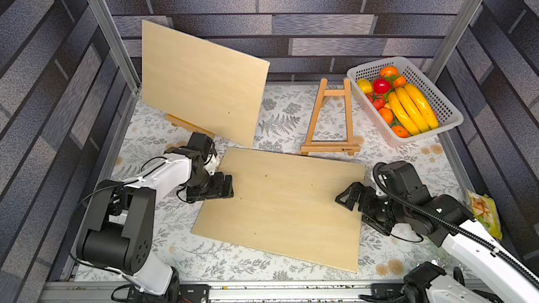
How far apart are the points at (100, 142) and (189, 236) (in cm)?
45.8
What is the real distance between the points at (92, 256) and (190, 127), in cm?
59.7
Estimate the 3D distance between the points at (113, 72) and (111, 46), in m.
0.09
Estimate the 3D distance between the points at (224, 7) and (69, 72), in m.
0.51
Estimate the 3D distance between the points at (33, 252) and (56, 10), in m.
0.61
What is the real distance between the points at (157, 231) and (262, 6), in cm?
76.7
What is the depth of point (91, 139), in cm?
97.7
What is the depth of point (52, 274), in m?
0.80
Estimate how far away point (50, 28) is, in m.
0.78
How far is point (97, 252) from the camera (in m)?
0.46
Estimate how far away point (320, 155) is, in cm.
102.9
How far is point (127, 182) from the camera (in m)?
0.51
